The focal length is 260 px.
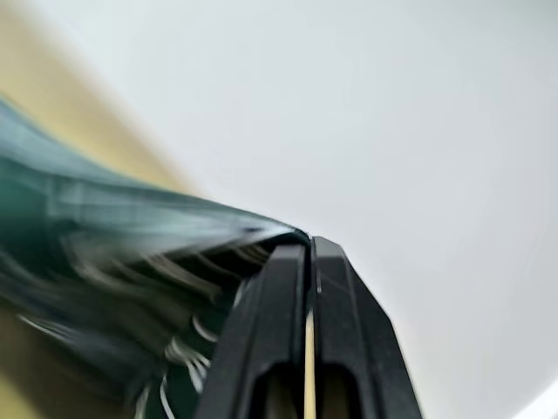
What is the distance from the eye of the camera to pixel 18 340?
6.41 inches

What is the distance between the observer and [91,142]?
0.634ft

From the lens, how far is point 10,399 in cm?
15.1

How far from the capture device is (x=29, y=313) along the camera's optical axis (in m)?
0.17

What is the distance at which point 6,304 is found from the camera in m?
0.17

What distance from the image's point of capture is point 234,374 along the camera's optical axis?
5.5 centimetres

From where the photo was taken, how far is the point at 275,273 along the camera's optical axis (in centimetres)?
7.1

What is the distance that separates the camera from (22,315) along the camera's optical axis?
167 mm

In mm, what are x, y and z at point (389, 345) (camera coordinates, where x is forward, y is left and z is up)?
(59, -24, -27)

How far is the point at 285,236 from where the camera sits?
101 millimetres
